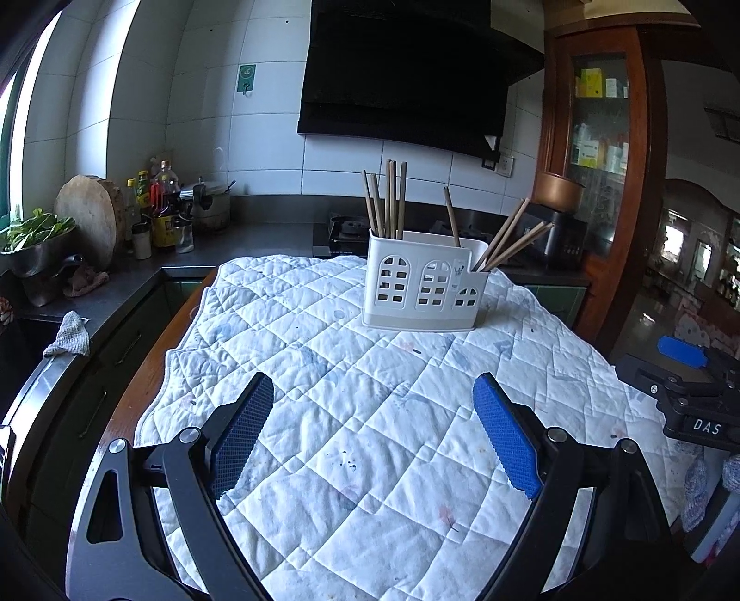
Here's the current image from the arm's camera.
> Is distance camera to the spot at column 405, row 464 smaller than 140mm?
nope
> what depth is the spot at column 202, row 377 at
A rough figure will do. Tell me briefly.
290mm from the camera.
> Using depth, how far is the spot at column 405, row 464 from the spot at column 202, row 377? A rough figure will do. Tell me briefly.
~250mm
> Which would the camera see as farther away: the spot at column 352, row 355 or the spot at column 270, row 453? Tell me briefly.
That's the spot at column 352, row 355.
